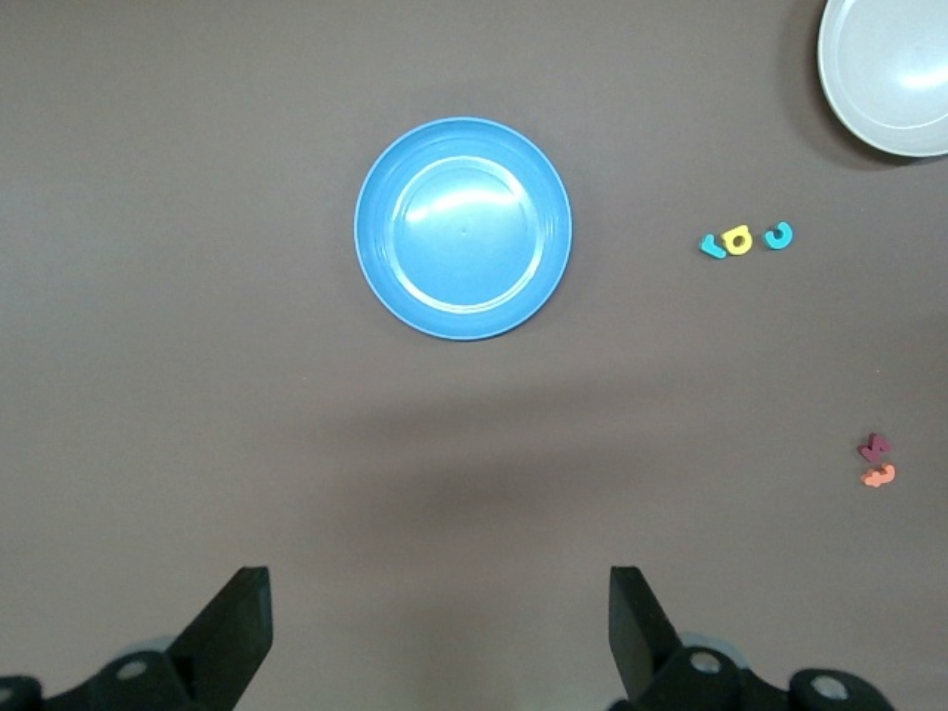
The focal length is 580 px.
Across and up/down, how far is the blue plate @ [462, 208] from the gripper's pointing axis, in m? 0.005 meters to the left / 0.172 meters up
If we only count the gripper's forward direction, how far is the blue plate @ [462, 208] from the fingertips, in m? approx. 0.388 meters
